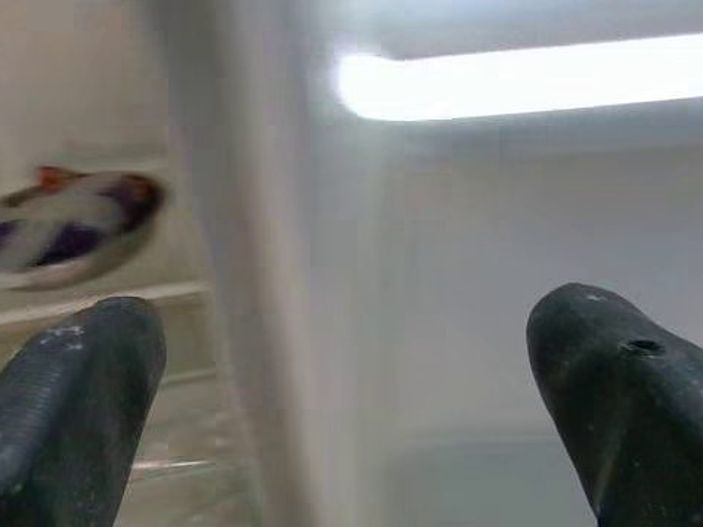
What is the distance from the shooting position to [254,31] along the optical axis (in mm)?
183

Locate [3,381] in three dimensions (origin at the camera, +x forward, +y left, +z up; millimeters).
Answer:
(65, 39, -13)

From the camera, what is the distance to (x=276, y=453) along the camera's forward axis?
1.041 ft

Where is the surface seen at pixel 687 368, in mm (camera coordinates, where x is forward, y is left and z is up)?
(72, -39, -12)

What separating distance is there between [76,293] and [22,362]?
0.346 metres

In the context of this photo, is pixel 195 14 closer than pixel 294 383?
Yes

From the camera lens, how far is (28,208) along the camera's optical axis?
419mm

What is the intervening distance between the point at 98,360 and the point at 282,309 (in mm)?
174

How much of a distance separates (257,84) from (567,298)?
0.436 ft

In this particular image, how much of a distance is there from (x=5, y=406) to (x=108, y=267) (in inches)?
14.02

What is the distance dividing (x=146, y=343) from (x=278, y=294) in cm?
15.3

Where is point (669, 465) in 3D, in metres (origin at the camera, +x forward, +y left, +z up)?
(0.068, -0.035, -0.022)

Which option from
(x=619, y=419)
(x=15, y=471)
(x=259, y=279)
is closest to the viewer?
(x=15, y=471)

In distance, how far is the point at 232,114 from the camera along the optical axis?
210mm

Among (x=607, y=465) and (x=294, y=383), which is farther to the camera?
(x=294, y=383)

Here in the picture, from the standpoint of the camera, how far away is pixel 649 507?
2.80 inches

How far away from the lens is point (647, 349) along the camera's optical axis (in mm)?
78

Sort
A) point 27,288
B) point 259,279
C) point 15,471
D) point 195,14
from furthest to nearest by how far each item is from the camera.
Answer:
point 27,288 > point 259,279 > point 195,14 > point 15,471

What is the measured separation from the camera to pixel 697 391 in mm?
68

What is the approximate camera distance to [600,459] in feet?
0.267

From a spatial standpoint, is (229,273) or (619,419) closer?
(619,419)

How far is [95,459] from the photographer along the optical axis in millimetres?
69

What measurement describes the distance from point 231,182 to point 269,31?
6.7 cm
